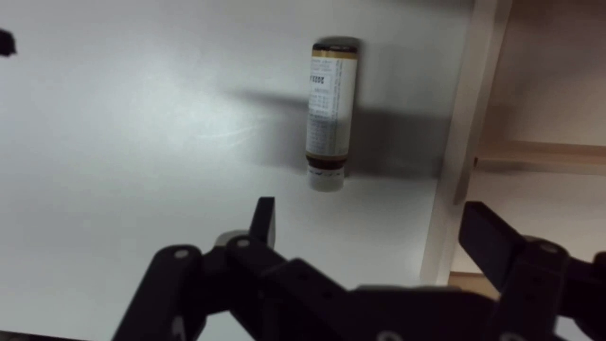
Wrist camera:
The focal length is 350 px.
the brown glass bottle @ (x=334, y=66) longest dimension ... 3.1 in
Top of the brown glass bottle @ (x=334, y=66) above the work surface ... 0.9 in
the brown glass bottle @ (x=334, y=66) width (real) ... 0.9 in
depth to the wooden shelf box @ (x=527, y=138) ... 8.1 in
